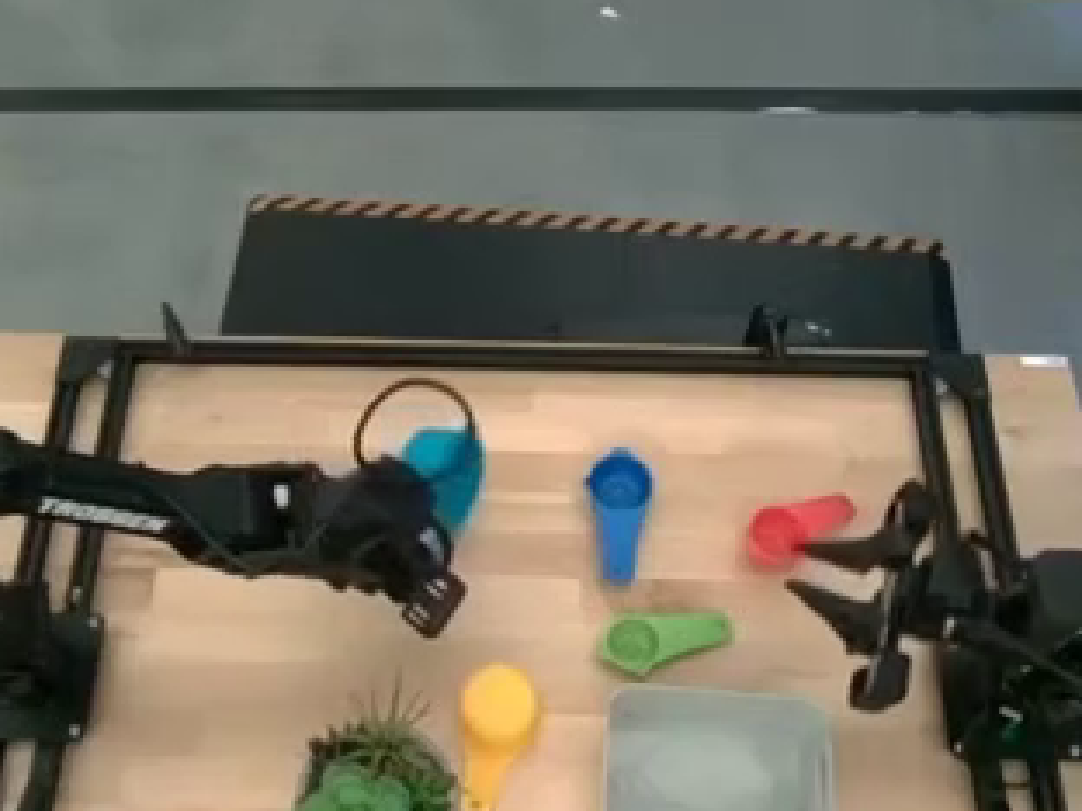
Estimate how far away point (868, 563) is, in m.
0.900
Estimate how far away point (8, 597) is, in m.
0.898
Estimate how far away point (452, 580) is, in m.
0.917
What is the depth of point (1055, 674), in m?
0.908
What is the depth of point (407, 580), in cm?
94.2
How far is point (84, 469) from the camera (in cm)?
73.9
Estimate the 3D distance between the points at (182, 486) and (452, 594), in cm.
23.9
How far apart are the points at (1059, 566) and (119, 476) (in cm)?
66.4
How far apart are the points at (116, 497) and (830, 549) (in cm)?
54.6
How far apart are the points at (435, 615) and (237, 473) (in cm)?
20.4
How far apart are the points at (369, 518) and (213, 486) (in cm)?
11.5
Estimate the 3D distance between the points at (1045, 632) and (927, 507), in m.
0.132
